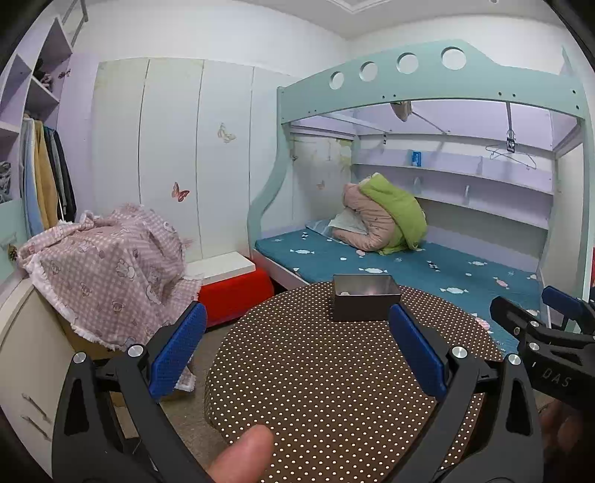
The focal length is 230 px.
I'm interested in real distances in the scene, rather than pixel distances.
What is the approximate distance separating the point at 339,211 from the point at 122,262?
1.956 meters

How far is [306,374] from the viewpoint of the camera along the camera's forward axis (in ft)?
1.059

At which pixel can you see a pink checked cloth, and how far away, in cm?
[108, 268], 55.8 cm

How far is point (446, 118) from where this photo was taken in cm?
134.1

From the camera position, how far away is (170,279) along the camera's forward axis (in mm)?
1066

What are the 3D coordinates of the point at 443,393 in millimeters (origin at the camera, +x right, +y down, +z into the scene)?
(47, 50, 49)

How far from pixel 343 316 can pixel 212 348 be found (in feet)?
3.567

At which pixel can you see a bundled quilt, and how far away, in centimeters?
[382,216], 148.6 centimeters

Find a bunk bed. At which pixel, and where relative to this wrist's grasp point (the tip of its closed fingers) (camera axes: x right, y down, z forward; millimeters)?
(427, 268), offset (831, 152, 1154)

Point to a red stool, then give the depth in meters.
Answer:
(234, 294), 1.371 meters

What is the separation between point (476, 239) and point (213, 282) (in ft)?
6.327

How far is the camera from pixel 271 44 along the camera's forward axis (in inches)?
53.76

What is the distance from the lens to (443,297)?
0.954 meters

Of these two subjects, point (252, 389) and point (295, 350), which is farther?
point (295, 350)

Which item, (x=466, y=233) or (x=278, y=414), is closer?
(x=278, y=414)

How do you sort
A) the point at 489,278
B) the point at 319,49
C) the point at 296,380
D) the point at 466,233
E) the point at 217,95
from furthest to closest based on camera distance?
the point at 319,49, the point at 466,233, the point at 217,95, the point at 489,278, the point at 296,380

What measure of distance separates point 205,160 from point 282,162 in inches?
23.93

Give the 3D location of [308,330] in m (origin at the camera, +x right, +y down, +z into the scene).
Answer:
(0.023, 0.186, 0.434)

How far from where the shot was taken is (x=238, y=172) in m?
1.555

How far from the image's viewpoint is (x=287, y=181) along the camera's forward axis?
1.816 meters

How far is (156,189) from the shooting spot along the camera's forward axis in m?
1.234

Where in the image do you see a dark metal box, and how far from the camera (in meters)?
(366,299), 0.436 meters

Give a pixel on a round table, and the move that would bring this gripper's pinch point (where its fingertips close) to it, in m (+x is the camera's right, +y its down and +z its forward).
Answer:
(315,372), offset (0.030, 0.185, 0.200)
